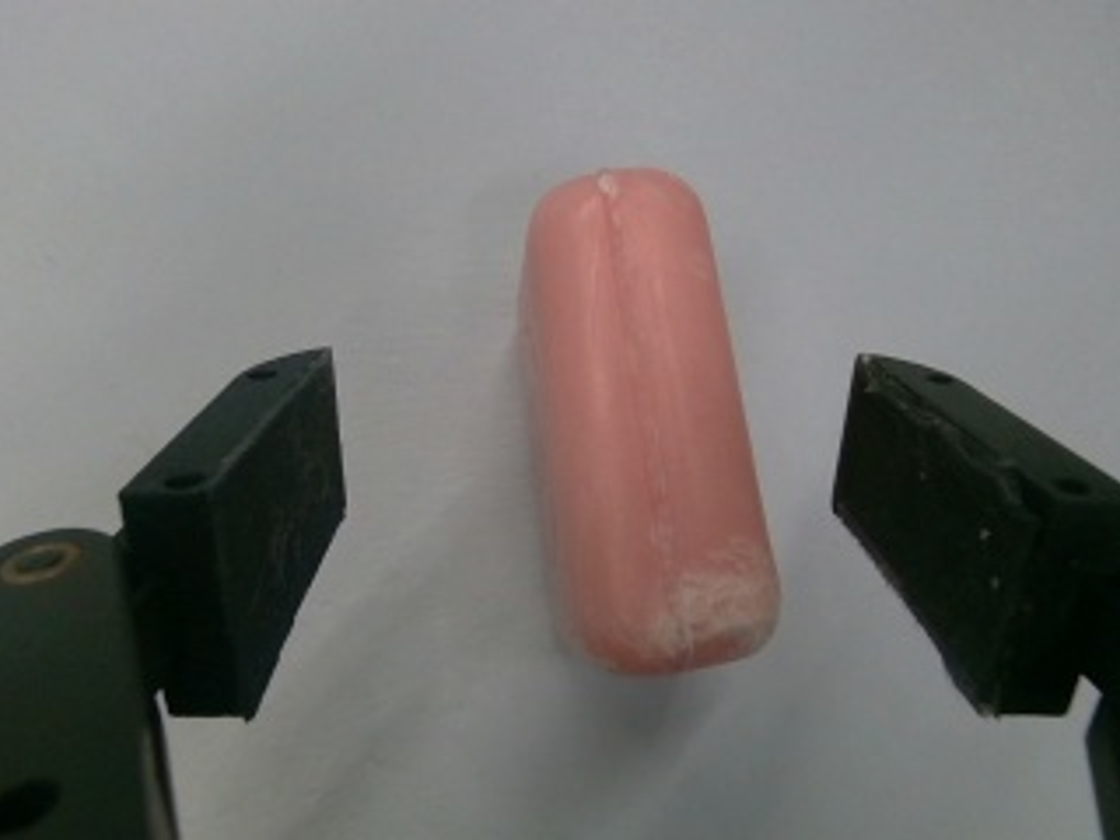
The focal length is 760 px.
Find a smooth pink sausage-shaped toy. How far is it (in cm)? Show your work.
Location: (645, 421)
Edges: (585, 175), (683, 669)
Span in pixels = √((683 - 585)² + (669 - 175)²) = 504 px
Physical span ≈ 7.6 cm
Distance from the camera = focal length × physical span / span in pixels = 760 × 7.6 / 504 = 11.5 cm
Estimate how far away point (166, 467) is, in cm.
7.7
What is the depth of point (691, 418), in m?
0.110
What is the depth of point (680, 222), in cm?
11.9
